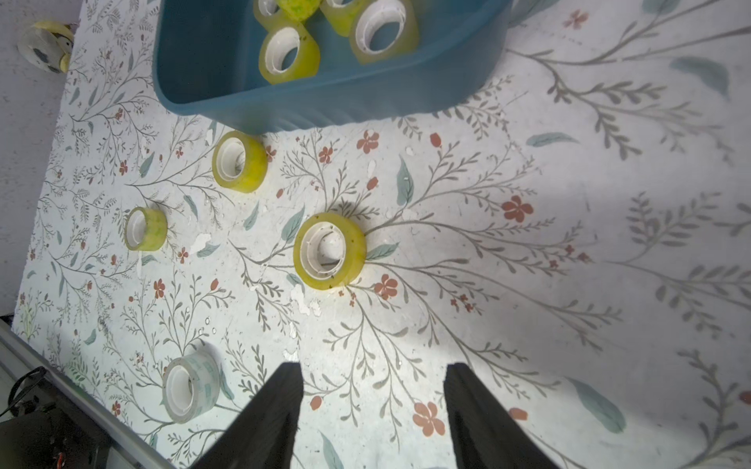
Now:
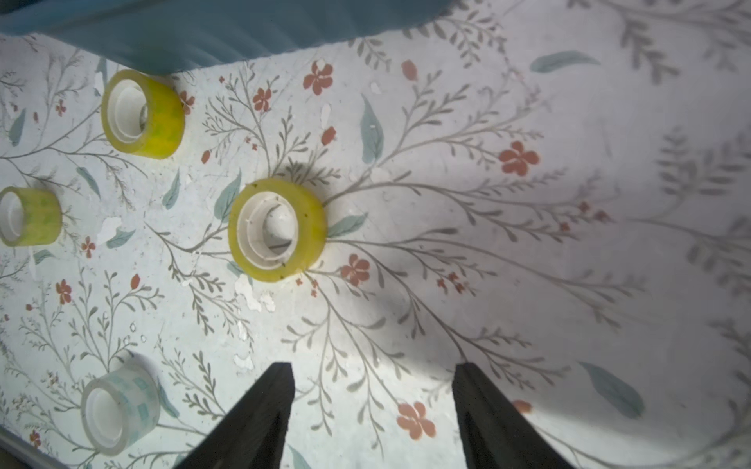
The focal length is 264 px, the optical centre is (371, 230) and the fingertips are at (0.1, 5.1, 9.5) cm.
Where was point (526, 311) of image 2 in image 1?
[523, 331]
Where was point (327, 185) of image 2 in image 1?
[368, 220]
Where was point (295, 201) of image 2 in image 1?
[345, 230]
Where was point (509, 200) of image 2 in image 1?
[509, 240]
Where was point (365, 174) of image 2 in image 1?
[398, 213]
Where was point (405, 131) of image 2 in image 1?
[430, 183]
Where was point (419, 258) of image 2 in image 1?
[437, 281]
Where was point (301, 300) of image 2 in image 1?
[341, 308]
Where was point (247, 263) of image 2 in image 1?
[305, 274]
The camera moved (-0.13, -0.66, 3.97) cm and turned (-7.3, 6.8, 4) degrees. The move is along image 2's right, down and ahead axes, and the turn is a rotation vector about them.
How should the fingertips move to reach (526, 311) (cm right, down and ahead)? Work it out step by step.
Match in image 1: (523, 331)
Lens distortion: small
With the camera's turn undone = (523, 331) rotated by (7.3, -6.8, -4) degrees = (484, 281)
Shift in x = 484 − 526 = -42 px
Pixels from centre = 484 − 371 = 113 px
Depth = (focal length × move right − pixels from centre × move ahead) / shift = (264 × (-0.13) − 113 × 3.97) / (-42) = (-34.32 − 448.61) / (-42) = -482.93 / (-42) = 11.5 cm
Right of the camera ≈ 6.8 cm
Down from the camera ≈ 3.3 cm
Offset = (right, down, depth) − fingertips = (6.8, 3.3, 11.5) − (0.1, 5.1, 9.5) = (6.7, -1.8, 2.0) cm
Between the fingers? no
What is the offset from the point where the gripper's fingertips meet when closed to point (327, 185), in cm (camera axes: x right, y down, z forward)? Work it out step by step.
Match in image 1: (368, 220)
Lens distortion: small
With the camera's turn undone = (368, 220) rotated by (7.3, -6.8, -4) degrees = (334, 187)
Shift in x = 334 − 327 = 7 px, too small to triangulate
Depth ≈ 14.0 cm
Right of the camera ≈ -2.4 cm
Down from the camera ≈ -2.2 cm
Offset = (right, down, depth) − fingertips = (-2.4, -2.2, 14.0) − (0.1, 5.1, 9.5) = (-2.5, -7.3, 4.5) cm
Between the fingers? no
